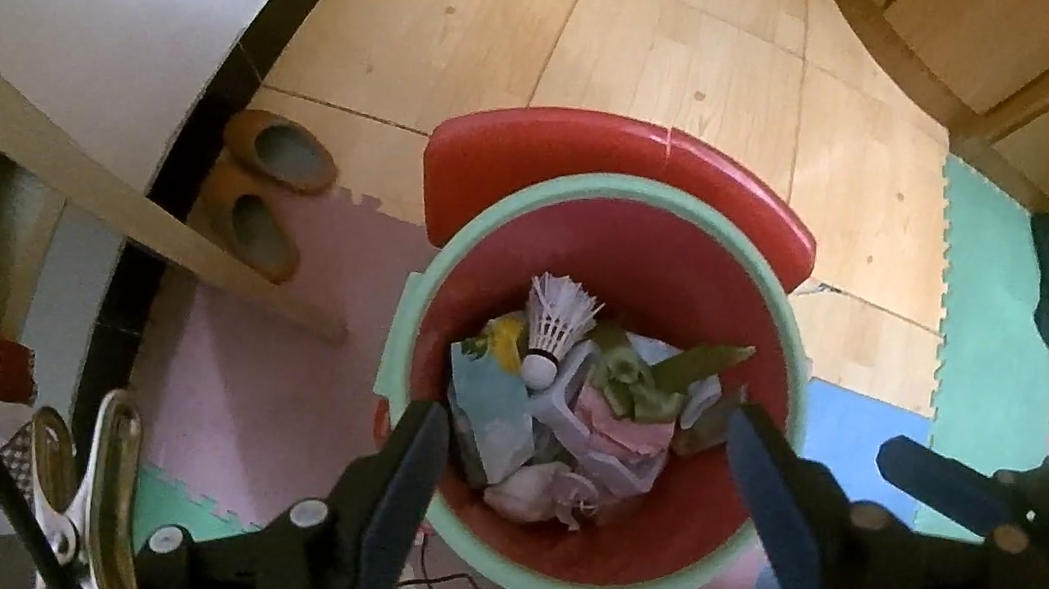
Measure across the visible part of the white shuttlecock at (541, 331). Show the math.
True span ≈ 7.2 cm
Endpoints: (521, 362), (575, 282)
Apparent span = √((575 - 521)² + (362 - 282)²) = 97 px
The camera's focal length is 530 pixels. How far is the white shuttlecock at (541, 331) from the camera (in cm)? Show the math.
Distance from the camera = focal length · true span / apparent span = 530 · 7.2 / 97 = 39.3 cm
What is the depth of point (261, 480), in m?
0.639
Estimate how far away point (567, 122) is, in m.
0.312
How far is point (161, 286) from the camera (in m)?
0.667
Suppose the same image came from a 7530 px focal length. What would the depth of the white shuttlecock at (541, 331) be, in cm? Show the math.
Distance from the camera = focal length · true span / apparent span = 7530 · 7.2 / 97 = 558.9 cm
